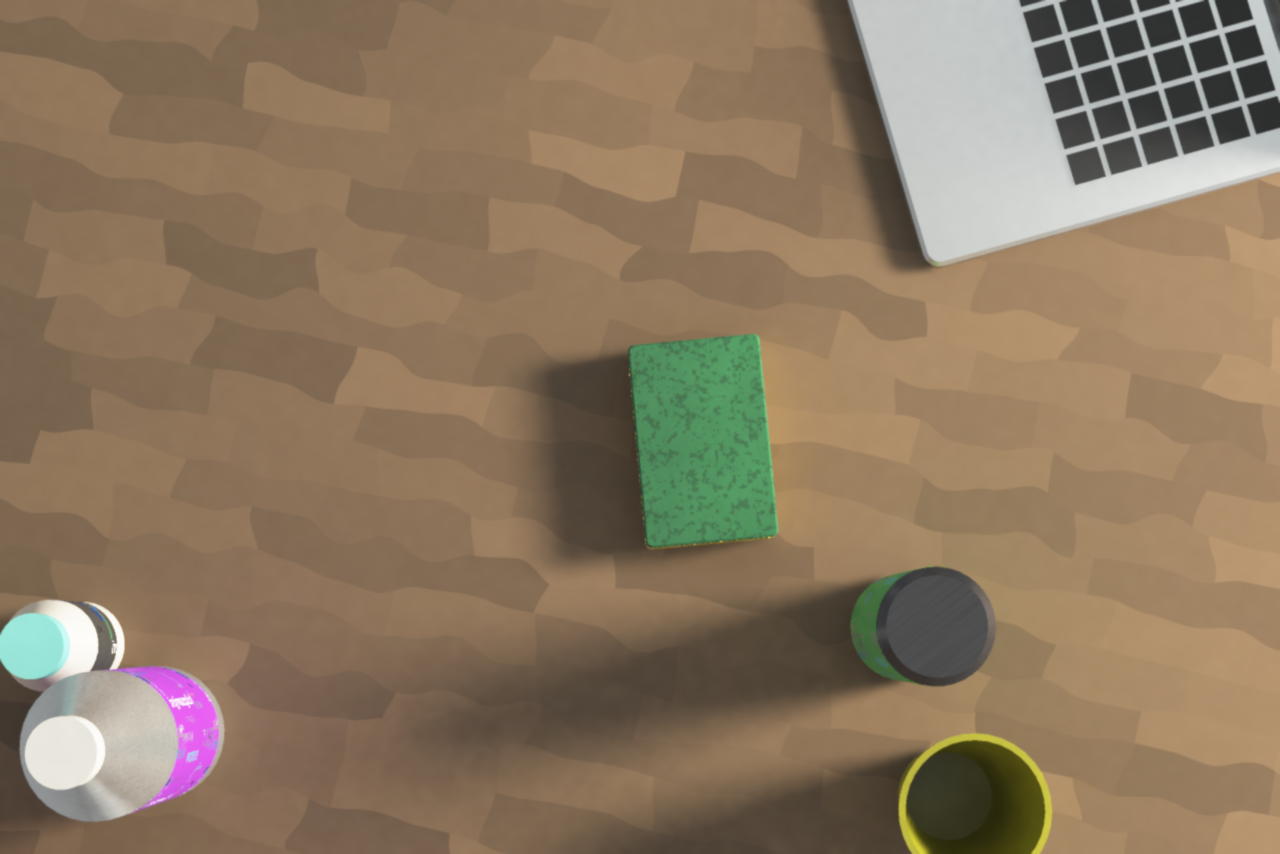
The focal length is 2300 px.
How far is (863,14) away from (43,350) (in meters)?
0.45

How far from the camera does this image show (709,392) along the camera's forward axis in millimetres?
1132

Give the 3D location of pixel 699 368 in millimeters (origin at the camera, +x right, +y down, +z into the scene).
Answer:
(29, -29, 1133)

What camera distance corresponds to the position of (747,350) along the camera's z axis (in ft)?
3.72

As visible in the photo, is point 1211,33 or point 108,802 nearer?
point 108,802

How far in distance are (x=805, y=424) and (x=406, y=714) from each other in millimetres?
246

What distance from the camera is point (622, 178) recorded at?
1169 mm

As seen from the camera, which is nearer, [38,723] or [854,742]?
[38,723]

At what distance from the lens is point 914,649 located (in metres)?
1.01

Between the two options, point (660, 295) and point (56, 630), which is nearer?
point (56, 630)

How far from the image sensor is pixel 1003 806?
111.5cm

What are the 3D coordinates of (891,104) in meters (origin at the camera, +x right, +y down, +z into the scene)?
(0.127, -0.163, 1.160)

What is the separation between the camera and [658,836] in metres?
1.14

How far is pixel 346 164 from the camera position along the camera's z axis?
117.0 centimetres

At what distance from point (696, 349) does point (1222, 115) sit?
292mm

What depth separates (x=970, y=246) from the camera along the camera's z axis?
3.786 feet

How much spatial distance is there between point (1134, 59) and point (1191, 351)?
15.0cm
